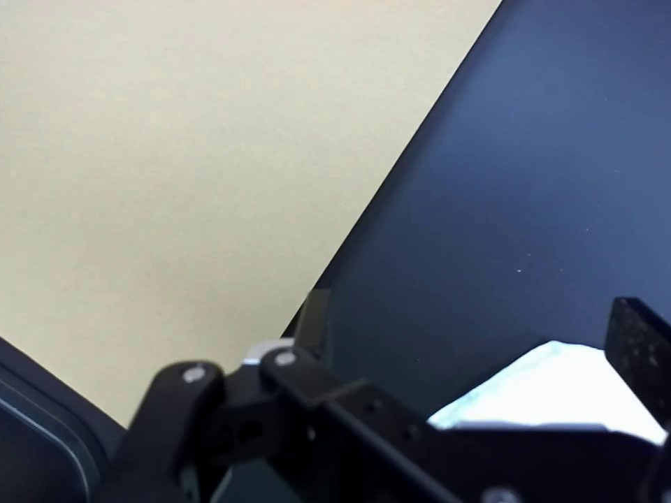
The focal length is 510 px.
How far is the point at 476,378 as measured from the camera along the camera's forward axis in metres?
0.36

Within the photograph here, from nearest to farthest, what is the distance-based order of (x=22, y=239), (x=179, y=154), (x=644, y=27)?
(x=644, y=27)
(x=179, y=154)
(x=22, y=239)

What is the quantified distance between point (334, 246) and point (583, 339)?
7.25 inches

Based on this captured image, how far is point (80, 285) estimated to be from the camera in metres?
0.41

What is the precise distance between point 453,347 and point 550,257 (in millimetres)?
92

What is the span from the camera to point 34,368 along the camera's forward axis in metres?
0.43

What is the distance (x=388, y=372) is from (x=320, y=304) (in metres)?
0.24

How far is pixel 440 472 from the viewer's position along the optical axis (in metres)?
0.07

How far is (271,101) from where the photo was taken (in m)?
0.36

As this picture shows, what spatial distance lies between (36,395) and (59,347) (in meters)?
0.04

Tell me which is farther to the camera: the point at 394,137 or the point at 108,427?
the point at 108,427

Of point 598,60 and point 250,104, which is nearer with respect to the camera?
point 598,60

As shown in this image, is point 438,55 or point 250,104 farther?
point 250,104

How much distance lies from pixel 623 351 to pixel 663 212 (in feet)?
0.74

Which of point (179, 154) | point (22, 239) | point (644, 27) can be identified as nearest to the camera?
point (644, 27)

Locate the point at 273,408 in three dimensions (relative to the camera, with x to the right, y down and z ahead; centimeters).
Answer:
(-1.3, 3.4, 11.3)

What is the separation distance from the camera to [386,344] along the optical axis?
1.217 feet

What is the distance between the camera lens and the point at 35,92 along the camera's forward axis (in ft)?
1.31

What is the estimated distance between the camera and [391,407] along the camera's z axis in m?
0.09

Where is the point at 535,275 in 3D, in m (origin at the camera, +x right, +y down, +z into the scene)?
(0.137, 0.017, 0.343)

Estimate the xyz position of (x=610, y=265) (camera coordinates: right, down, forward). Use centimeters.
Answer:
(18.5, 0.9, 33.2)

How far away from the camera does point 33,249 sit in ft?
1.37

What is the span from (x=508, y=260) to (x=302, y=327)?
24.8 centimetres
